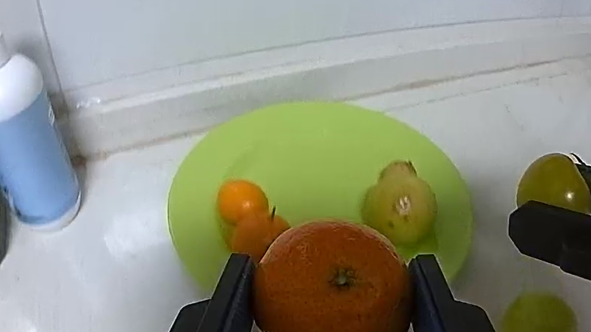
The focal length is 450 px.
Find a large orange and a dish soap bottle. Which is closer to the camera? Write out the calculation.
Large orange: pixel (330, 283), depth ~ 9.8 cm
Dish soap bottle: pixel (4, 98), depth ~ 21.8 cm
Comparison: 9.8 < 21.8
Answer: large orange
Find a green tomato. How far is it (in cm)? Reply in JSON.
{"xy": [555, 180], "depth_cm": 13.8}
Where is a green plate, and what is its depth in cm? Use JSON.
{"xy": [314, 157], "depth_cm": 37.1}
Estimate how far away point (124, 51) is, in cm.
33.0
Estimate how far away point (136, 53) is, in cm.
33.7
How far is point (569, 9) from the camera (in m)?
0.537
